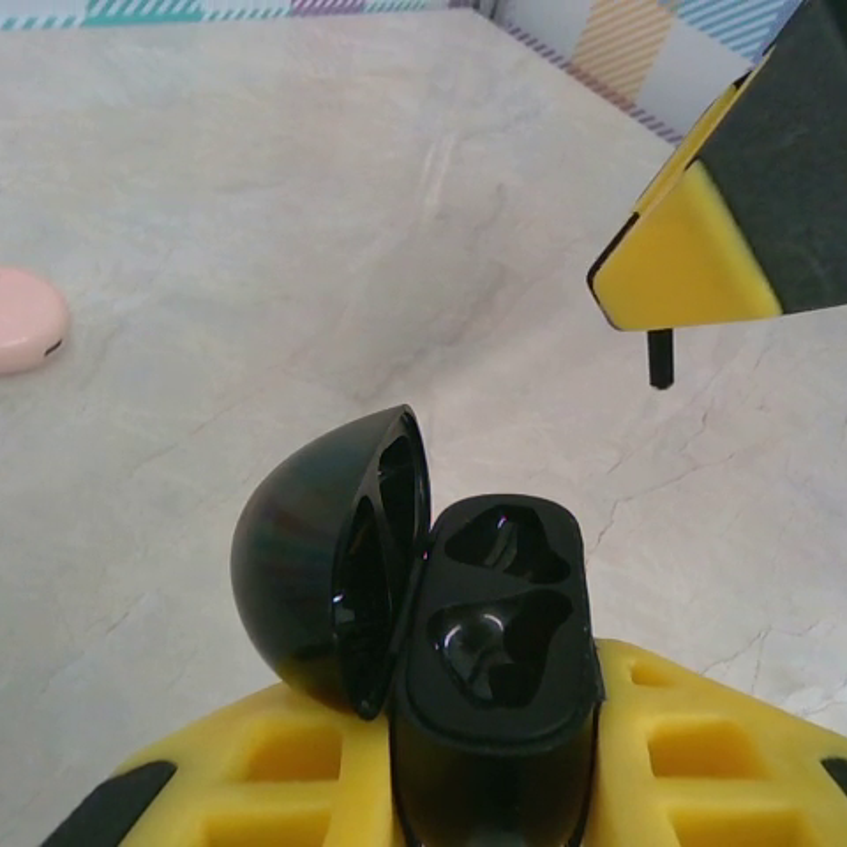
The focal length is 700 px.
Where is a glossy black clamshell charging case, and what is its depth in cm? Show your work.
Location: (452, 625)
Edges: (308, 445), (587, 803)
Size in the image = √((587 − 308)² + (803 − 445)²) = 454 px
Real size ≈ 4.7 cm
Distance = focal length × real size / size in the image = 700 × 4.7 / 454 = 7.2 cm
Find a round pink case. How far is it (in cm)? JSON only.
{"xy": [0, 316], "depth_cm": 26.1}
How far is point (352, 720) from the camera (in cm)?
6.7
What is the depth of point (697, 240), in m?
0.139
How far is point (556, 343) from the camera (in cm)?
39.0
